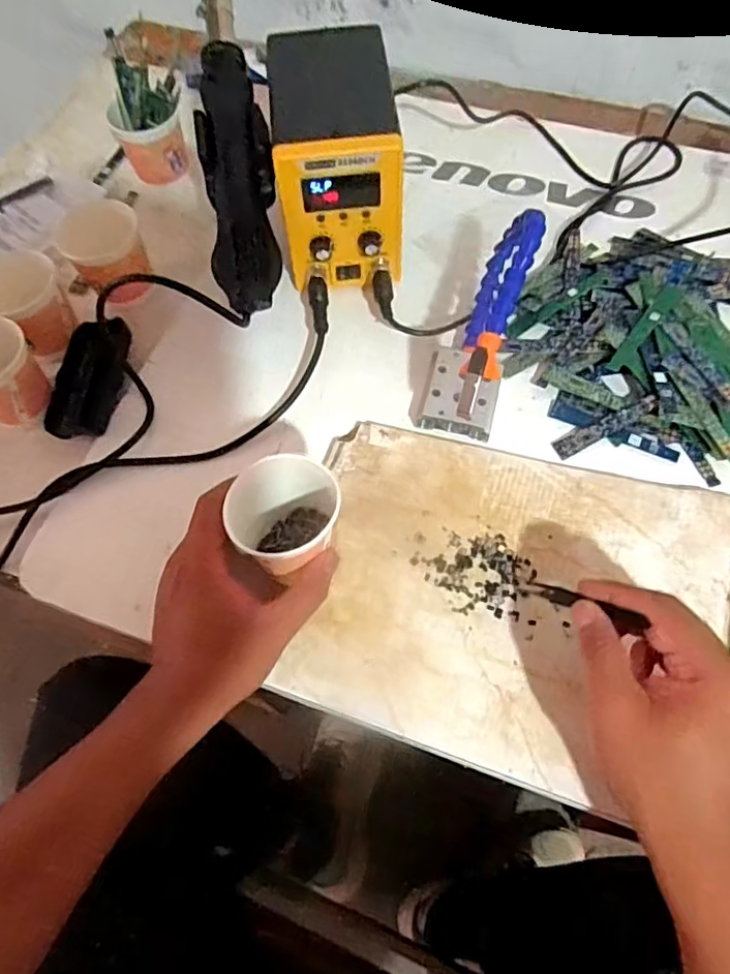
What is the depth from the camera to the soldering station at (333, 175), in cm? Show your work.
Opposite edges: (325, 28), (351, 285)
Physical span across the line of sight ≈ 22.0 cm
Apparent span = √((351 − 325)² + (285 − 28)²) = 258 px
Focal length ≈ 610 px
Depth = focal length × physical span ÷ apparent span = 610 × 22.0 ÷ 258 = 52.0 cm
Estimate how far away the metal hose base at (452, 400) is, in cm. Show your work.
Opposite edges: (463, 349), (445, 433)
Physical span across the line of sight ≈ 6.8 cm
Apparent span = √((463 − 445)² + (433 − 349)²) = 86 px
Depth = focal length × physical span ÷ apparent span = 610 × 6.8 ÷ 86 = 48.2 cm
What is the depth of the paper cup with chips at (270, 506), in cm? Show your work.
Opposite edges: (282, 453), (282, 577)
Physical span across the line of sight ≈ 8.2 cm
Apparent span = 577 − 453 = 124 px
Depth = focal length × physical span ÷ apparent span = 610 × 8.2 ÷ 124 = 40.3 cm
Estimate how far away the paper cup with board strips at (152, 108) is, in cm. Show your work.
Opposite edges: (118, 36), (135, 173)
Physical span across the line of sight ≈ 13.5 cm
Apparent span = √((135 − 118)² + (173 − 36)²) = 138 px
Depth = focal length × physical span ÷ apparent span = 610 × 13.5 ÷ 138 = 59.7 cm
